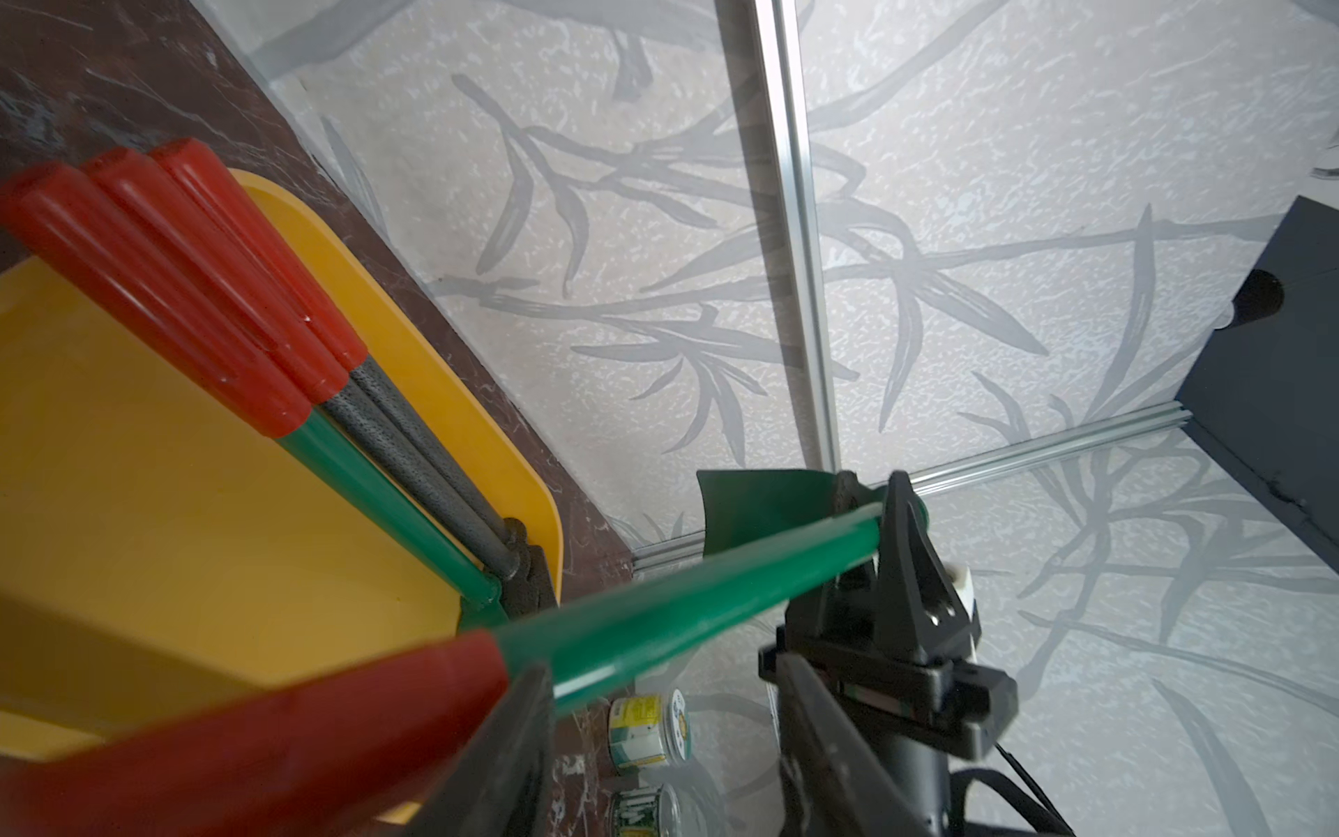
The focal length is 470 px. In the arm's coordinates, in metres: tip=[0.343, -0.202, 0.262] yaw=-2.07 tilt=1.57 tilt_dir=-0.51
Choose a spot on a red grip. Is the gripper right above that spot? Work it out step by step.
Red grip: pixel (188, 161)
Where the gripper would land: (585, 702)
Error right in the image ≈ -0.147 m
Error up in the image ≈ 0.149 m
Image right, in the arm's axes = (cos(yaw), sin(yaw)) = (cos(-2.07), sin(-2.07)) = (-0.479, -0.878)
Image up, in the arm's axes = (-sin(yaw), cos(yaw)) = (0.878, -0.479)
Move = error right × image right + error up × image up = -0.147 × (-0.479, -0.878) + 0.149 × (0.878, -0.479) = (0.201, 0.058) m
Target = tip + move = (0.343, -0.202) + (0.201, 0.058) = (0.544, -0.144) m
Distance to move = √(0.201² + 0.058²) = 0.209 m
Lined up (within 0.02 m)? 0.209 ≥ 0.02, so no
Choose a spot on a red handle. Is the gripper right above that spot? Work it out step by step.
Red handle: pixel (211, 259)
Where the gripper would land: (585, 702)
Error right in the image ≈ -0.114 m
Error up in the image ≈ 0.135 m
Image right, in the arm's axes = (cos(yaw), sin(yaw)) = (cos(-2.07), sin(-2.07)) = (-0.479, -0.878)
Image up, in the arm's axes = (-sin(yaw), cos(yaw)) = (0.878, -0.479)
Move = error right × image right + error up × image up = -0.114 × (-0.479, -0.878) + 0.135 × (0.878, -0.479) = (0.173, 0.035) m
Target = tip + move = (0.343, -0.202) + (0.173, 0.035) = (0.516, -0.167) m
Distance to move = √(0.173² + 0.035²) = 0.177 m
Lined up (within 0.02 m)? 0.177 ≥ 0.02, so no
